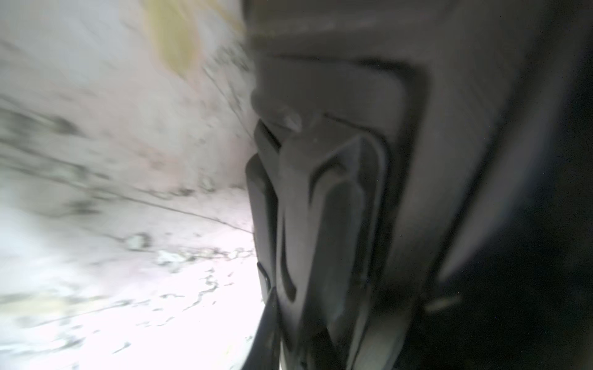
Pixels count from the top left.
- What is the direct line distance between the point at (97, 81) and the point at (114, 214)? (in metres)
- 0.044 metres
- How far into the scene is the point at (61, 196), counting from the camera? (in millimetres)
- 67 millimetres
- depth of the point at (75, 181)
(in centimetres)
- 6.8 centimetres
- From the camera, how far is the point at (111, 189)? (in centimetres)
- 7.6 centimetres
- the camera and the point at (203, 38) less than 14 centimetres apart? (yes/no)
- Yes
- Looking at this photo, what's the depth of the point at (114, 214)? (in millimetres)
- 79 millimetres
